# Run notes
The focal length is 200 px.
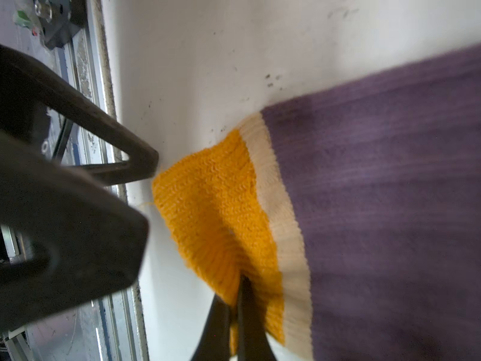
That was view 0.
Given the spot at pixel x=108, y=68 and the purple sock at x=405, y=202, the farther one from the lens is the spot at pixel x=108, y=68.
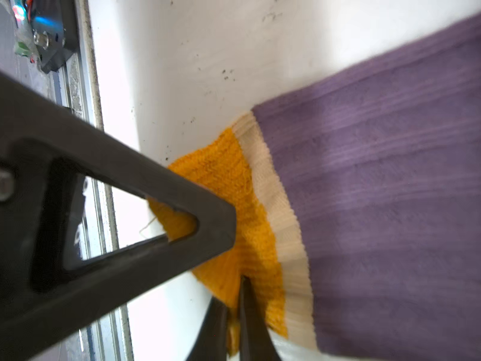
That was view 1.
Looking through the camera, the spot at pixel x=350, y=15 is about 6.9 cm away.
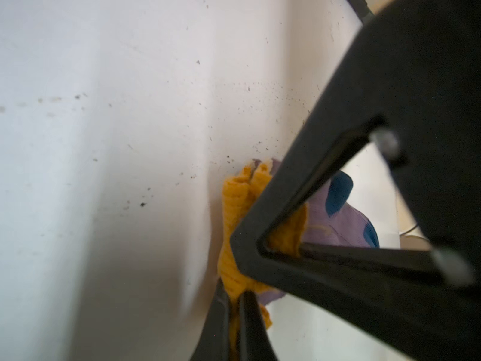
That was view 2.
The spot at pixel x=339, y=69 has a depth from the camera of 3.6 cm.
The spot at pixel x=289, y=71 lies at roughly 18.7 cm from the camera.
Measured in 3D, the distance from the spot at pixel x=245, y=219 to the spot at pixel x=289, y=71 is 16.1 cm.
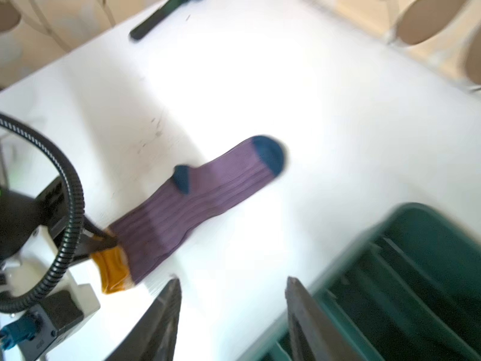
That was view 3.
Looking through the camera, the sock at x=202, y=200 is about 30.5 cm away.
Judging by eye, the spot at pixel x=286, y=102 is 36.2 cm from the camera.
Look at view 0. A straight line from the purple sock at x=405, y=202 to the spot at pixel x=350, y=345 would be 5.0 cm long.
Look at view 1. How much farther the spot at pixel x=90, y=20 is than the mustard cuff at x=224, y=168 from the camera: 6.7 cm.
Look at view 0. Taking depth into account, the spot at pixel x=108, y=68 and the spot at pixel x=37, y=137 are 7.2 cm apart.
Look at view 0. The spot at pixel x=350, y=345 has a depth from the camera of 7.2 cm.
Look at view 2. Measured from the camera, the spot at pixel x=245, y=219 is 7.5 cm away.
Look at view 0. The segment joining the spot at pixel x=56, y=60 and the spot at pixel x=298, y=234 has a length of 24.2 cm.
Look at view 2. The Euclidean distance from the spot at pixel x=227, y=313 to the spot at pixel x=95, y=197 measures 6.6 cm.
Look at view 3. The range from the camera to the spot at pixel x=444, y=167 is 30.3 cm.
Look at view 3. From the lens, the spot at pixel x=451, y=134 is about 32.2 cm away.
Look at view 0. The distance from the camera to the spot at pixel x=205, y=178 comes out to 8.2 cm.
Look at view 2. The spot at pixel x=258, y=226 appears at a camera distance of 7.0 cm.
